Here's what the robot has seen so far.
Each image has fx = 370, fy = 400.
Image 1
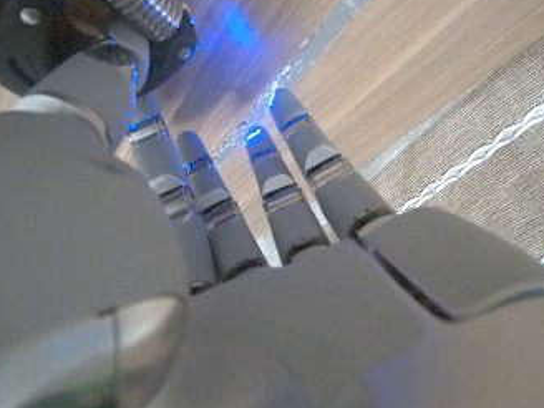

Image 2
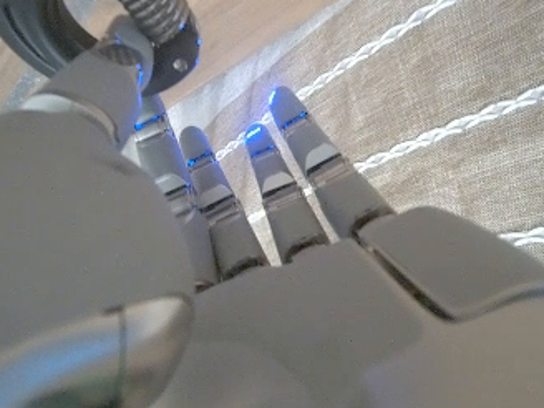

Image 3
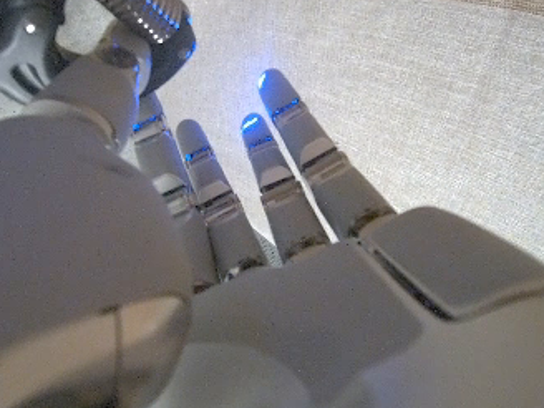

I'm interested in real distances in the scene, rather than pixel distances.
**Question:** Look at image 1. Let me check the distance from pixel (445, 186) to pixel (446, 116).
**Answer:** 84 mm

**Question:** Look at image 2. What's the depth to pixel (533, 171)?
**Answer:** 306 mm

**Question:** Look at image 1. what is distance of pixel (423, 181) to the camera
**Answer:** 412 mm

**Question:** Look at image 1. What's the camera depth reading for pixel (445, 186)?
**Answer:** 396 mm

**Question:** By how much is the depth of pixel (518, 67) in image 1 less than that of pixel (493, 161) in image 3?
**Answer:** 106 mm

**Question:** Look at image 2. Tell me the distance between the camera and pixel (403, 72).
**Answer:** 342 mm

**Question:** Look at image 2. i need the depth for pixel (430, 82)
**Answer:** 332 mm

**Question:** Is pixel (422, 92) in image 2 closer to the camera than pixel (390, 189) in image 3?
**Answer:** yes

